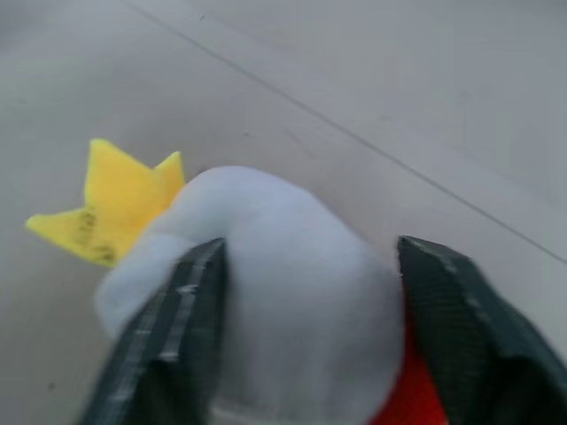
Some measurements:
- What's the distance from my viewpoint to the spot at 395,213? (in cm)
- Approx. 13.4 cm
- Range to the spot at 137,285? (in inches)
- Approx. 3.6 in
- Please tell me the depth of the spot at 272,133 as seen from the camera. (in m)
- Approx. 0.150 m
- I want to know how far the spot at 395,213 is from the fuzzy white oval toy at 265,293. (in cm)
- Approx. 7.0 cm
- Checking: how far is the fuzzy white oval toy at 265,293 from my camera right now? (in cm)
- Approx. 8.7 cm
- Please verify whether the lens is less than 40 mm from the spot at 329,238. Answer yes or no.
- No
